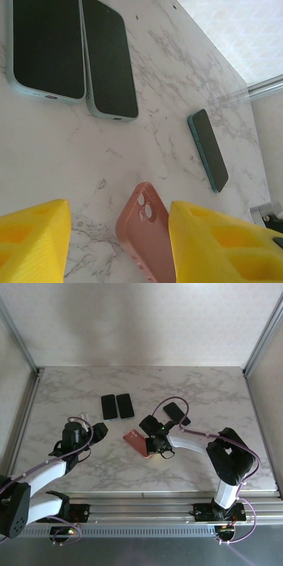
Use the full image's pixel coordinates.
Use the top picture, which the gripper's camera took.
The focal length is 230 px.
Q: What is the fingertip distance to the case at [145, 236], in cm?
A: Approximately 14.5 cm
